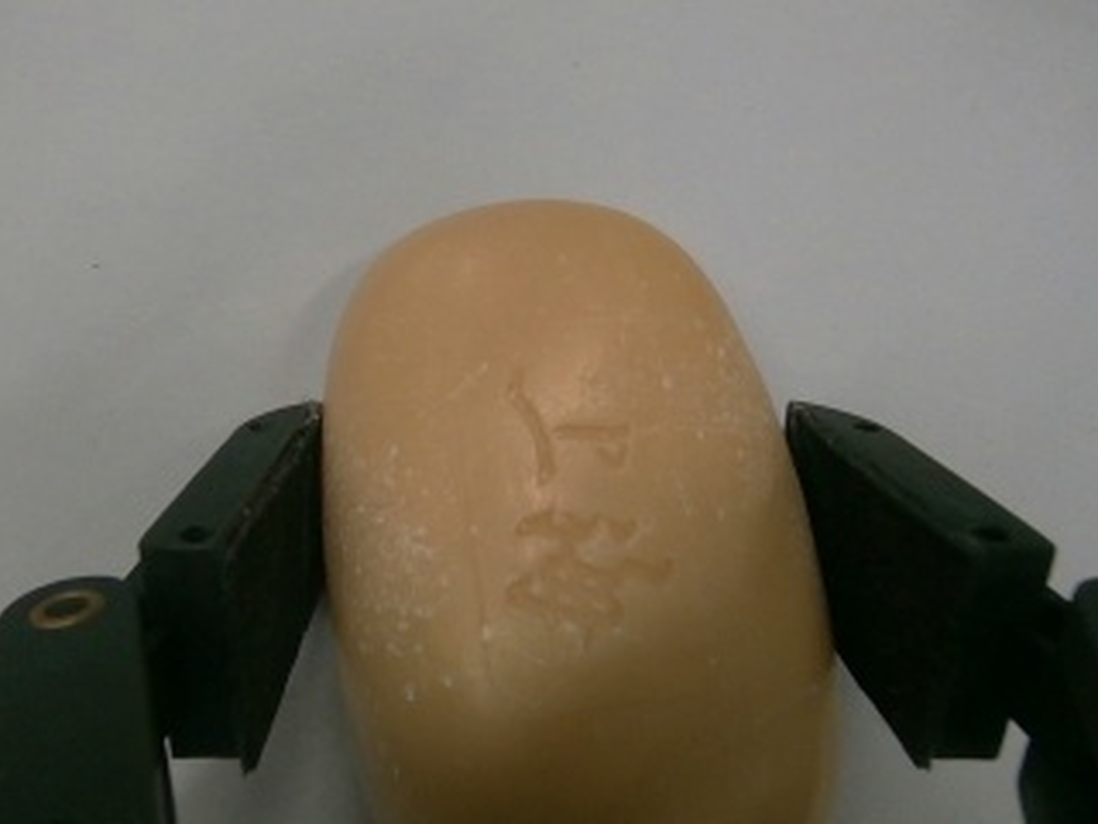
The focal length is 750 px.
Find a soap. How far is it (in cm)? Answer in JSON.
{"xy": [578, 585], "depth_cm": 6.9}
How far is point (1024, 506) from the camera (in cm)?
10.8
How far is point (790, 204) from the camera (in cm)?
12.7
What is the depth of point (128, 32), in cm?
14.0
